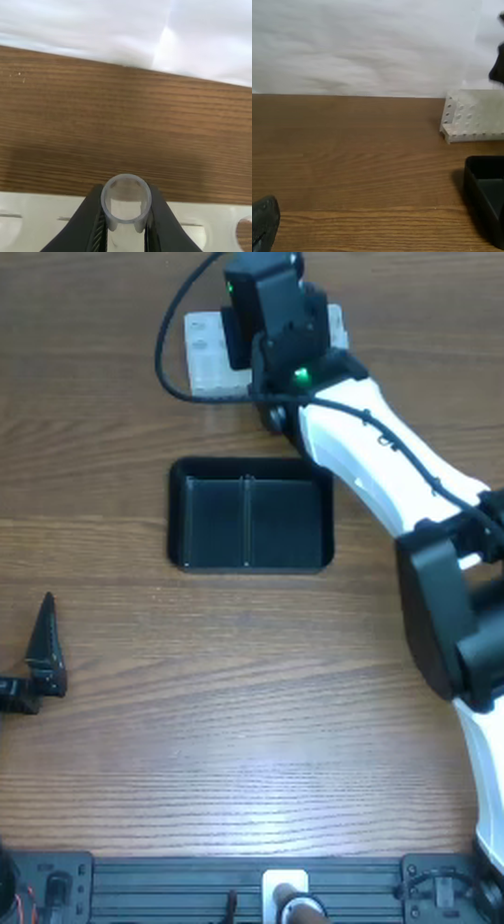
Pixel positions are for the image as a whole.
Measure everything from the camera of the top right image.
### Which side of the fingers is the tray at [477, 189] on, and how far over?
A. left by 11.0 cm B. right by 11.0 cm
B

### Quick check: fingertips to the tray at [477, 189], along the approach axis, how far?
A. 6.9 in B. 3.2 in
A

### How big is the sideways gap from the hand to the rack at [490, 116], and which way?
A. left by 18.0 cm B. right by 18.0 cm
B

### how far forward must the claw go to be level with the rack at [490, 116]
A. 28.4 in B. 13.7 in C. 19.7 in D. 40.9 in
B

